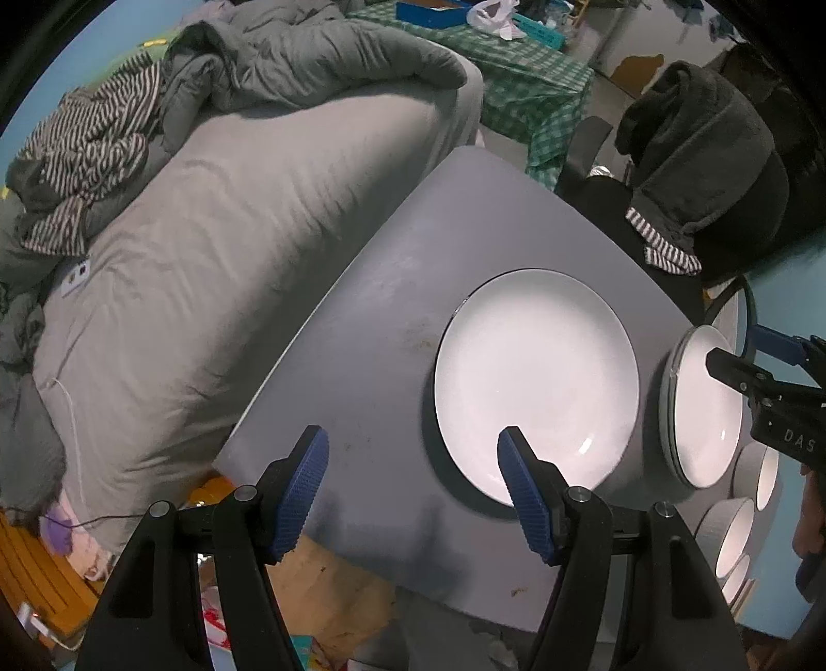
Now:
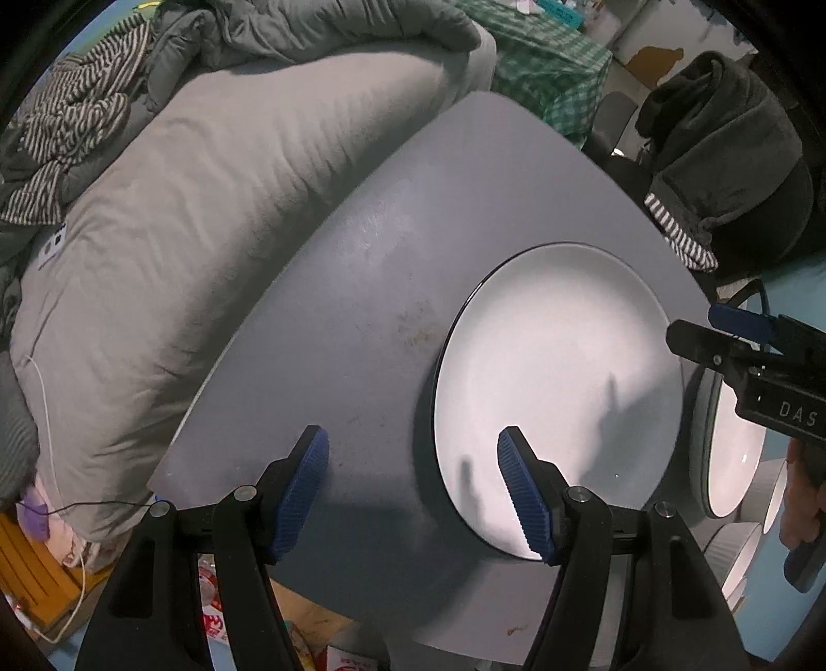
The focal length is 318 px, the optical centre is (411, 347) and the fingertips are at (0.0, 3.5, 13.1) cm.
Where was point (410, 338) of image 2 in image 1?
[413, 346]
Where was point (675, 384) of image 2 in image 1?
[637, 383]
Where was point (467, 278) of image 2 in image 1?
[455, 300]
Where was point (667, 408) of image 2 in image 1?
[633, 401]
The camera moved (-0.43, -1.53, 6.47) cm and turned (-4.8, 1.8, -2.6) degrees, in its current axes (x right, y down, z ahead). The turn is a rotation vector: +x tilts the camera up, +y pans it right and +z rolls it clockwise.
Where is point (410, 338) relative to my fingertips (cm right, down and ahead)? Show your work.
Match in image 1: (413, 346)
Lens distortion: small
Corrected for the turn = (413, 346) rotated by (4.8, -1.8, 2.6) degrees = (404, 319)
Shift in y = 319 − 338 = -19 px
Pixels from centre = 319 − 347 = -28 px
Depth = (focal length × move down − pixels from centre × move ahead) / shift = (318 × (-1.53) − (-28) × 6.47) / (-19) = (-486.54 − (-181.16)) / (-19) = -305.38 / (-19) = 16.1 cm
Right of the camera = (x − centre x) × depth / focal length = (410 − 411) × 16.1 / 318 = -0.1 cm
Down from the camera = (y − centre y) × depth / focal length = (338 − 347) × 16.1 / 318 = -0.5 cm
Offset = (right, down, depth) − fingertips = (-0.1, -0.5, 16.1) − (0.0, 3.5, 13.1) = (-0.1, -4.0, 3.0) cm
Would closing now pinch that exact spot? no
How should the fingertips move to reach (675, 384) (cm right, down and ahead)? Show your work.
Match in image 1: (637, 383)
Lens distortion: too large to triangulate
Depth by eye ≈ 15.4 cm
Right of the camera ≈ 17.3 cm
Down from the camera ≈ 2.4 cm
Offset = (right, down, depth) − fingertips = (17.3, 2.4, 15.4) − (0.0, 3.5, 13.1) = (17.3, -1.1, 2.3) cm
Would closing now pinch that exact spot? no
